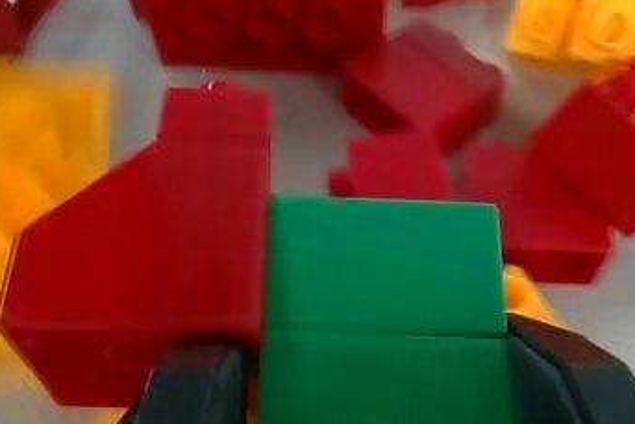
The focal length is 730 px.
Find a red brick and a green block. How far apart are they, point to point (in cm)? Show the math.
Red brick: pixel (134, 280), depth ≈ 9.1 cm
Green block: pixel (385, 365), depth ≈ 9.3 cm
Offset in the image plane ≈ 3.3 cm
Depth offset = 9.3 − 9.1 = 0.2 cm
Total distance = √(offset in the image plane² + depth offset²) = √(3.3² + 0.2²) = 3.3 cm
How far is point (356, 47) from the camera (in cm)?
18.8
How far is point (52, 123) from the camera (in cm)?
14.7
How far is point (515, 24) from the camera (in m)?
0.196
